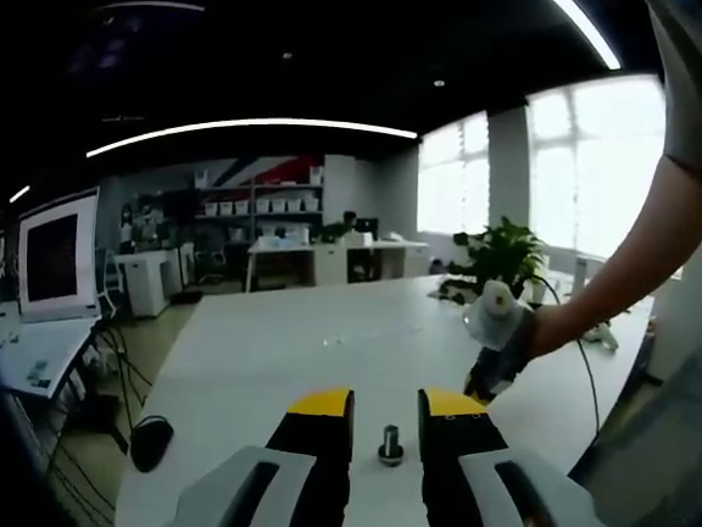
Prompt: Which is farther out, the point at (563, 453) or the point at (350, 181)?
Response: The point at (350, 181)

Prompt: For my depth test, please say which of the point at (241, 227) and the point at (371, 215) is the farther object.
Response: The point at (371, 215)

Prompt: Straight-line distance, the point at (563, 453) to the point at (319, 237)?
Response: About 363 cm

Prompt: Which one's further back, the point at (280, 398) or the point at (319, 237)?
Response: The point at (319, 237)

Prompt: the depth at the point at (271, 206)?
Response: About 539 cm

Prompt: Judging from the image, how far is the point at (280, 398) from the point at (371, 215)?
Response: About 584 cm

